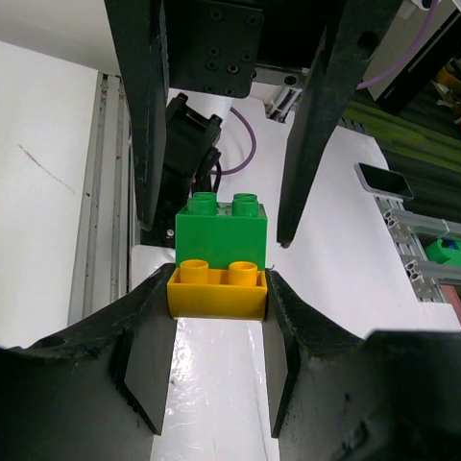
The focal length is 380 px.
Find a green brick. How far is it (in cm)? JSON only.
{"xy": [222, 234], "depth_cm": 13.2}
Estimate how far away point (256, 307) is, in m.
0.12
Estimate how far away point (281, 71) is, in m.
0.18
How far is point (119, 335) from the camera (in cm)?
7.9
